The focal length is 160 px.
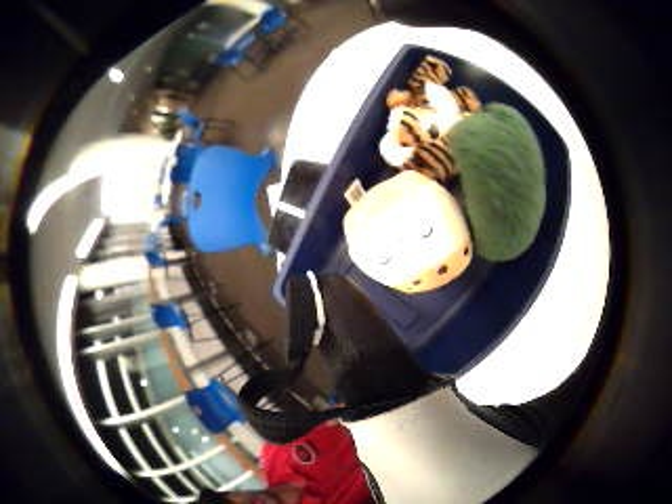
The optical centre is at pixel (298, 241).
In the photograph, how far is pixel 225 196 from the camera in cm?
63.5

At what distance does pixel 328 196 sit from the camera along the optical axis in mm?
192

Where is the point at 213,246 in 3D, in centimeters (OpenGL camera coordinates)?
(-36.7, -2.2, -64.9)

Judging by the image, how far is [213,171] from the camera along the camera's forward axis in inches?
25.04

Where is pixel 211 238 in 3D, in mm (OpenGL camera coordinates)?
(-374, 14, -643)

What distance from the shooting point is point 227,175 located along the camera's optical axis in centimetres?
63.2

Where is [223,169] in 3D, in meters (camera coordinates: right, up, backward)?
(-0.326, 0.316, -0.632)

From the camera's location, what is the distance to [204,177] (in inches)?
25.50

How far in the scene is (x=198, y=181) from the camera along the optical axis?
0.67 meters

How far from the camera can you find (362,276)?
23.8cm

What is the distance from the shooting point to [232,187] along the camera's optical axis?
636mm

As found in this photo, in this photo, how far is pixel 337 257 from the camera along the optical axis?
262 millimetres
